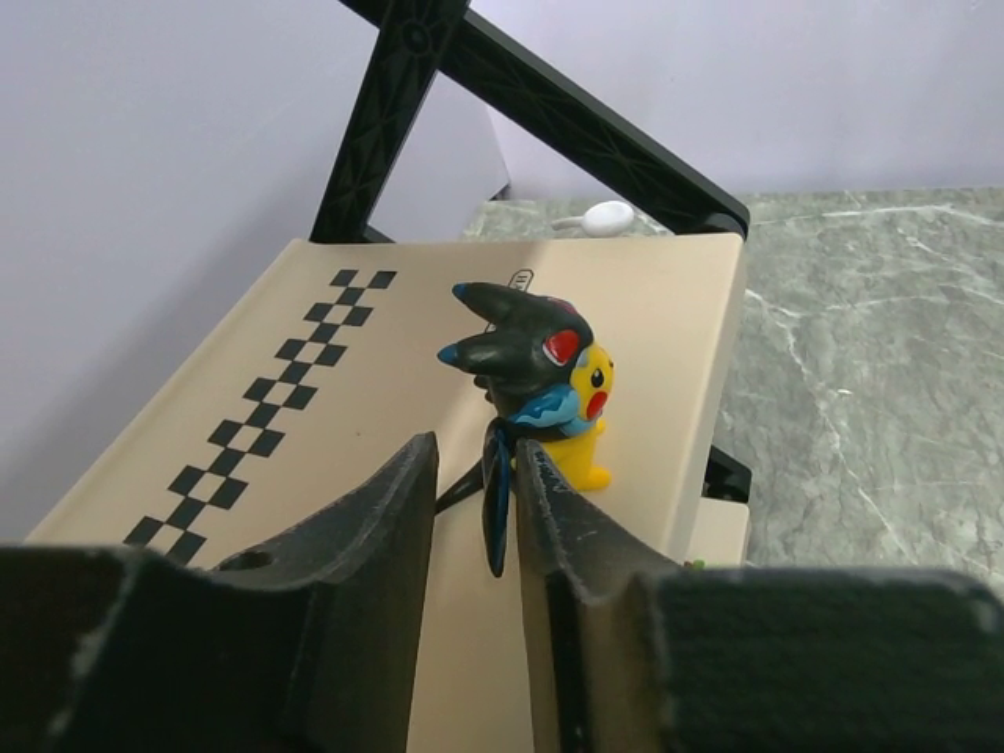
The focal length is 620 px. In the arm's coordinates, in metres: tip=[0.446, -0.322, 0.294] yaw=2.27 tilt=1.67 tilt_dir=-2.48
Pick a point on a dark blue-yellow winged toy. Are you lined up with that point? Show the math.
Dark blue-yellow winged toy: at (538, 364)
Where the gripper would land if lowered vertically: (490, 479)
Offset right in the image: about 0.020 m
Offset up in the image: about 0.013 m
Image right, in the arm's axes = (cos(yaw), sin(yaw)) = (cos(2.27), sin(2.27)) = (-0.644, 0.765)
Image up, in the arm's axes = (-sin(yaw), cos(yaw)) = (-0.765, -0.644)
Move = offset right * image right + offset up * image up = 0.020 * (-0.644, 0.765) + 0.013 * (-0.765, -0.644) = (-0.023, 0.007) m
Goal = tip + move = (0.446, -0.322) + (-0.023, 0.007) = (0.423, -0.315) m
Length of the move = sqrt((-0.023)^2 + 0.007^2) = 0.024 m
Lined up (within 0.02 m)? 0.024 >= 0.02, so no
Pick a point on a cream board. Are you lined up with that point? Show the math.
Cream board: at (273, 422)
Where the gripper would land if lowered vertically: (490, 479)
Offset right in the image: about -0.106 m
Offset up in the image: about 0.073 m
Image right, in the arm's axes = (cos(yaw), sin(yaw)) = (cos(2.27), sin(2.27)) = (-0.644, 0.765)
Image up, in the arm's axes = (-sin(yaw), cos(yaw)) = (-0.765, -0.644)
Move = offset right * image right + offset up * image up = -0.106 * (-0.644, 0.765) + 0.073 * (-0.765, -0.644) = (0.012, -0.128) m
Goal = tip + move = (0.446, -0.322) + (0.012, -0.128) = (0.458, -0.450) m
Length of the move = sqrt(0.012^2 + (-0.128)^2) = 0.129 m
Lined up (within 0.02 m)? 0.129 >= 0.02, so no
